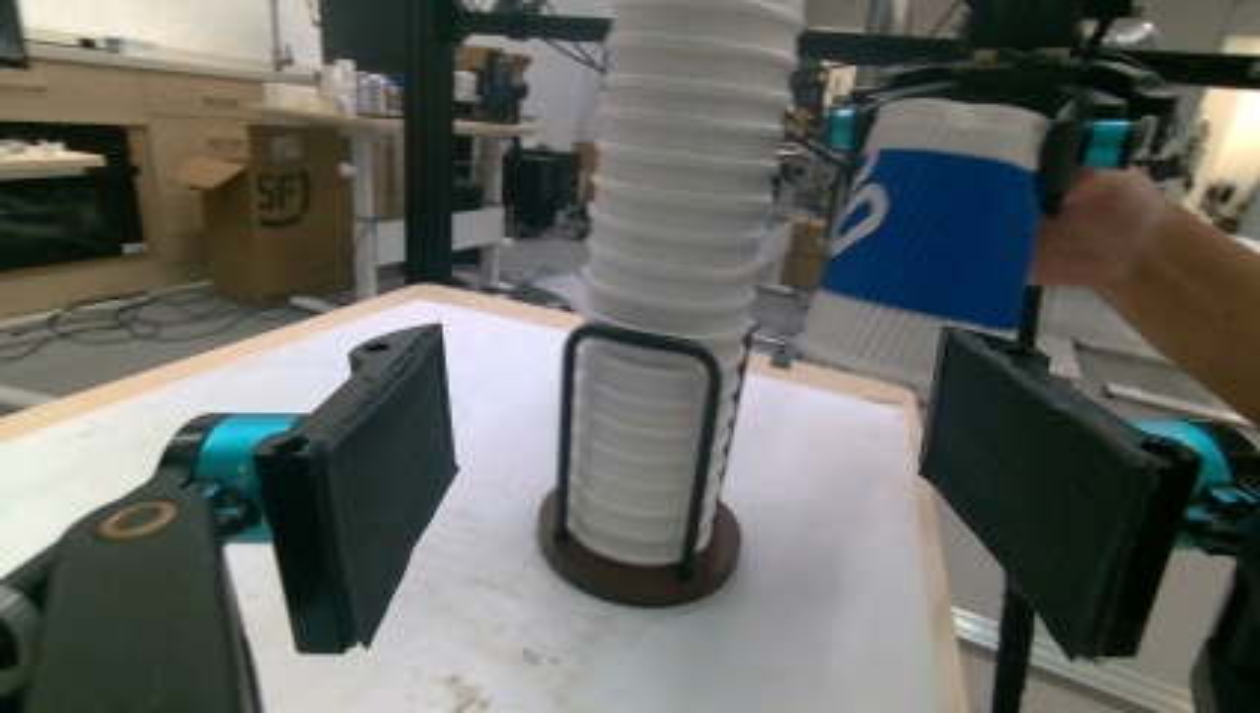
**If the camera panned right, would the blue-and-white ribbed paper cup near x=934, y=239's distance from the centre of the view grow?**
no

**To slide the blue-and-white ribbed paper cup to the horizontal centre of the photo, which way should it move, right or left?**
left

